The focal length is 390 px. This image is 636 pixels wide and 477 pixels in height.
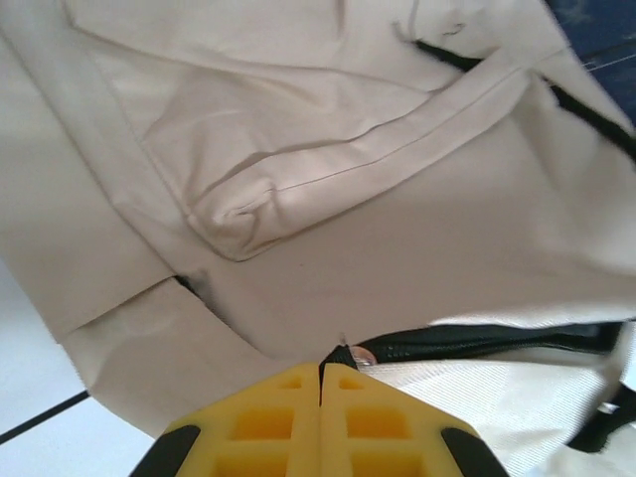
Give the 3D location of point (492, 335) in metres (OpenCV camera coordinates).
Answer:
(0.076, 0.041, 0.168)

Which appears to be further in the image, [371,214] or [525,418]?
[371,214]

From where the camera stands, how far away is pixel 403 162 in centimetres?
23.5

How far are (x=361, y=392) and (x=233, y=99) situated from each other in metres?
0.185

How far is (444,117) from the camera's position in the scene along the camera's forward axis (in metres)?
0.249

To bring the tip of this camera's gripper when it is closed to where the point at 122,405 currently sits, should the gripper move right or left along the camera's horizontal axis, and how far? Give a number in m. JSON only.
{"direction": "left", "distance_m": 0.081}

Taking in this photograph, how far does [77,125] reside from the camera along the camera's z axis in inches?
7.92

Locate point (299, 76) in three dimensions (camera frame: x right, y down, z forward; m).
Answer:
(-0.010, -0.096, 0.229)

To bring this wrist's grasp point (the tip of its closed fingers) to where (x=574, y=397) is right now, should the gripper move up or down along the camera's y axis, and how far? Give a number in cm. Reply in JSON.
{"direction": "down", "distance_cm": 3.9}

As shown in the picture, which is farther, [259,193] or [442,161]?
[442,161]

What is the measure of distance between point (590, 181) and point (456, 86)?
0.113 m

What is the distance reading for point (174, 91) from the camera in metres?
0.212

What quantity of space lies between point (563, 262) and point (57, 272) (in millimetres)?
281

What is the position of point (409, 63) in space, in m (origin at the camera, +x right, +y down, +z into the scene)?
(0.060, -0.115, 0.252)

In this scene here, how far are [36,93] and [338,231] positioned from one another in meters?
0.172

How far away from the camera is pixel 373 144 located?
233 mm

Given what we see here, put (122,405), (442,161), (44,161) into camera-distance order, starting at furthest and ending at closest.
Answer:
(442,161), (44,161), (122,405)

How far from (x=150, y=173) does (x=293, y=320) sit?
0.345 ft

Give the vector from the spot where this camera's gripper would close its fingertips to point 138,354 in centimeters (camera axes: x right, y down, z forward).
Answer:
(-8.0, 1.6, 7.8)

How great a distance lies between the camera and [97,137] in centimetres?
20.2

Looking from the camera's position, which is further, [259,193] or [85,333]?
[259,193]

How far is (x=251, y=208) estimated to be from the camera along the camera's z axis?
20.5 centimetres

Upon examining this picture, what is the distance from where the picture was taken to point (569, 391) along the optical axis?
0.179 m

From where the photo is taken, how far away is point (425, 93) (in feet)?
0.830

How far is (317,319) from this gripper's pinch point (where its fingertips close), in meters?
0.108

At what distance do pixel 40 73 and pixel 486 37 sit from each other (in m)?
0.299

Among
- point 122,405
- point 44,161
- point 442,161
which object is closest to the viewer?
point 122,405
